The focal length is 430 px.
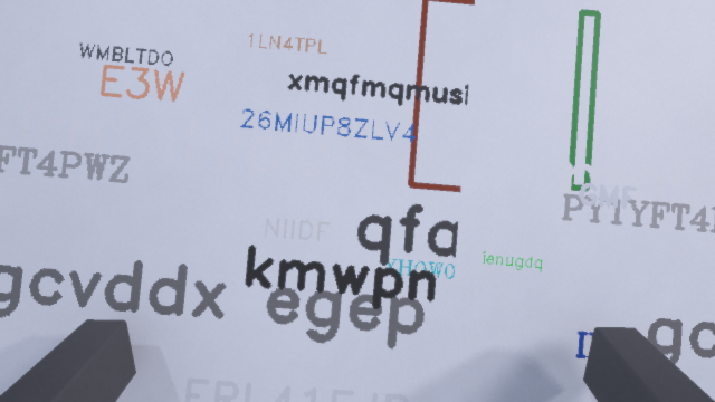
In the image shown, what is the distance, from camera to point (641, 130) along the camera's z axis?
111 mm

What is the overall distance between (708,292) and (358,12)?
0.114 metres

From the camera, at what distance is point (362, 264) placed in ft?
0.356

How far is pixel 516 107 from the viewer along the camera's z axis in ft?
0.364

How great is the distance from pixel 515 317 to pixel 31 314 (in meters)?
0.120

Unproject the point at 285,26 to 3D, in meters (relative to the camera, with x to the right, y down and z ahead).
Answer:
(-0.018, -0.045, 0.110)

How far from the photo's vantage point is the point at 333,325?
10.8 centimetres

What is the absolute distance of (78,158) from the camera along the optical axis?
108 millimetres

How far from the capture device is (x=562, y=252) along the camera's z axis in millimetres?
110

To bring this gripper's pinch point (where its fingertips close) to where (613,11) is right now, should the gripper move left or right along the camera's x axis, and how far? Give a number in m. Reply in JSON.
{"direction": "right", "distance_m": 0.066}

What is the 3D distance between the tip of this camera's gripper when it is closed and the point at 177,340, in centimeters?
4.5

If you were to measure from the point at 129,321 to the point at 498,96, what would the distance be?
0.109m

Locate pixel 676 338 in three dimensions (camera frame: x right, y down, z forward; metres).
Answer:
(0.081, 0.035, 0.110)

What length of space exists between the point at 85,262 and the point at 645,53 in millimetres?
152

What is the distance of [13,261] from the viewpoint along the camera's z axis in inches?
4.21

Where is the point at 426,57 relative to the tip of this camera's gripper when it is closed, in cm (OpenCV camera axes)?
(1.7, -7.2, 1.0)

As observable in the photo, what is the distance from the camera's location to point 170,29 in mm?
110

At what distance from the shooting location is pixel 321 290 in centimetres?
10.8

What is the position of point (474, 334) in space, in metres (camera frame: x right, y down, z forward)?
(0.029, 0.034, 0.109)
